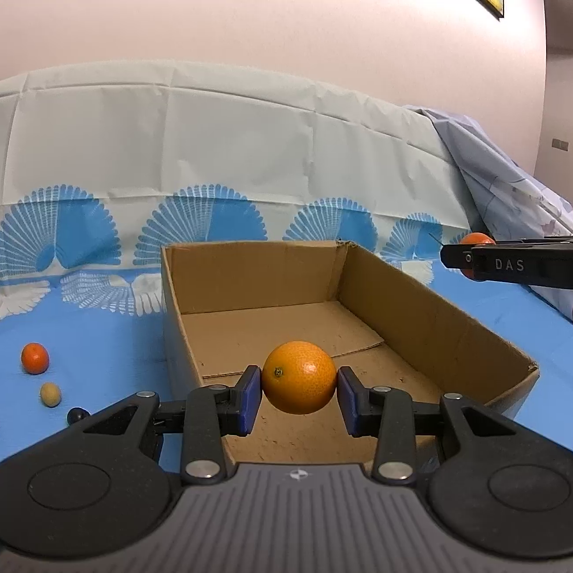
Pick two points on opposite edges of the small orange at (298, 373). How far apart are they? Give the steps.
Real size ≈ 3.5 cm
Endpoints: (298, 340), (298, 414)
Size in pixels = 414 - 340 = 74 px
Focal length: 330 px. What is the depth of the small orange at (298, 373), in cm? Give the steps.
Depth = focal length · real size / size in pixels = 330 · 3.5 / 74 = 15.6 cm
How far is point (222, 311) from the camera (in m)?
0.459
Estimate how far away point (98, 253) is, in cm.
51.1
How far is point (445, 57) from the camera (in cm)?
92.1
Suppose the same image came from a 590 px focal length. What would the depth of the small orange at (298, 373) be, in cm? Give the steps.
Depth = focal length · real size / size in pixels = 590 · 3.5 / 74 = 27.9 cm
